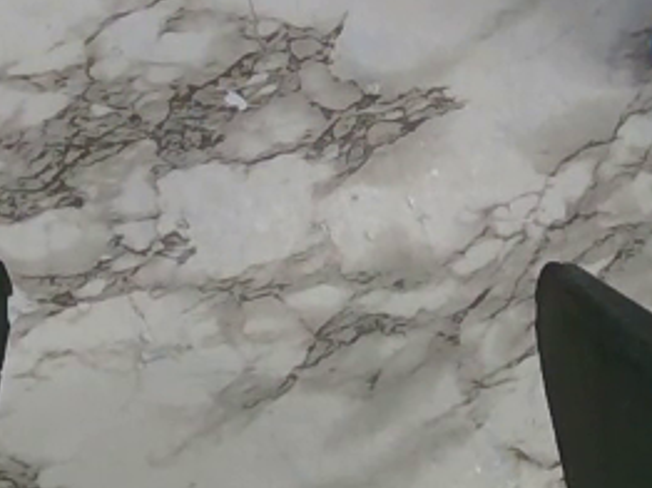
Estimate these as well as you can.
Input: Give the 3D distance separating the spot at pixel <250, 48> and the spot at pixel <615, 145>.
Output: 0.158m
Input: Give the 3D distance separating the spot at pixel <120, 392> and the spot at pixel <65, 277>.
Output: 0.042m
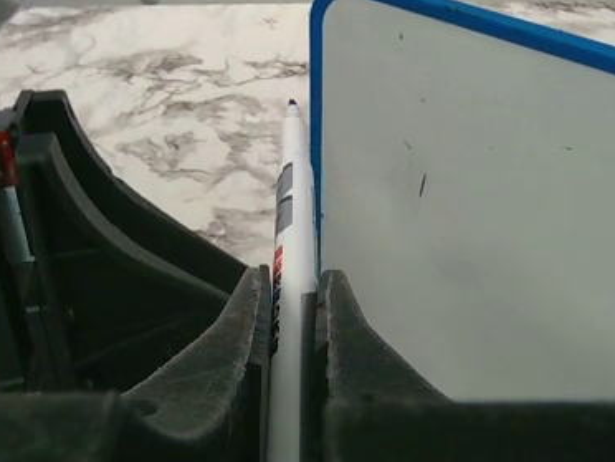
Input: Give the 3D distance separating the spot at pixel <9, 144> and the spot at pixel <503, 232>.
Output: 0.164m
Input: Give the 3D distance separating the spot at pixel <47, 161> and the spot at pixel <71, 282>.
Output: 0.042m
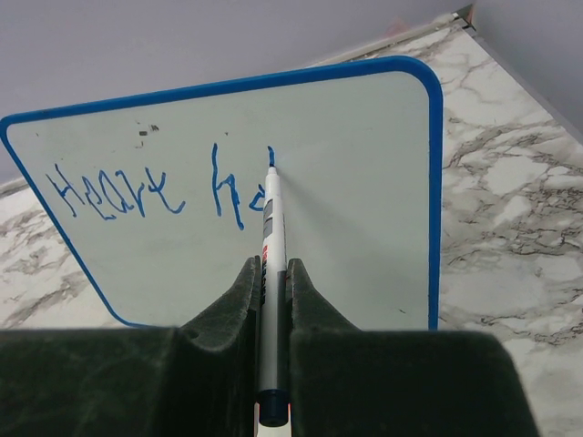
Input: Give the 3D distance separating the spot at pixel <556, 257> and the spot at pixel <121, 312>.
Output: 0.389m
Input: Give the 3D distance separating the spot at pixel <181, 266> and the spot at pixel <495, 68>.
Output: 0.428m
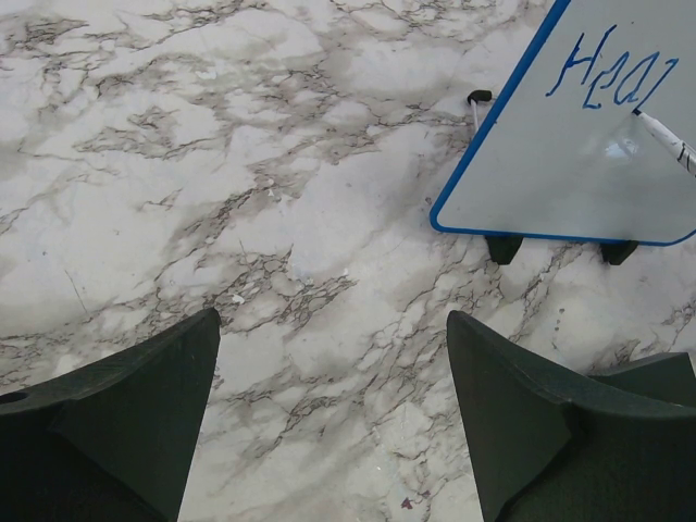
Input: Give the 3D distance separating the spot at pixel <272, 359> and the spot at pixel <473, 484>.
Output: 0.189m
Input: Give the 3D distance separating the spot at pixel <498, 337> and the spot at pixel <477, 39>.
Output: 0.430m
